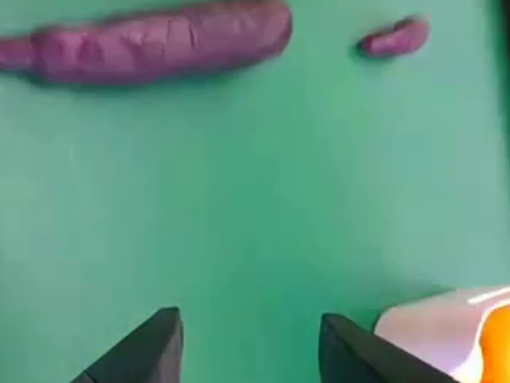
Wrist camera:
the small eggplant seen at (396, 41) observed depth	0.356 meters.
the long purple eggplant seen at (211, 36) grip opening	0.031 meters.
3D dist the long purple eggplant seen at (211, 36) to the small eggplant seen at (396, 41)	0.172 meters.
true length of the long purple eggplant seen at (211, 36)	0.150 meters.
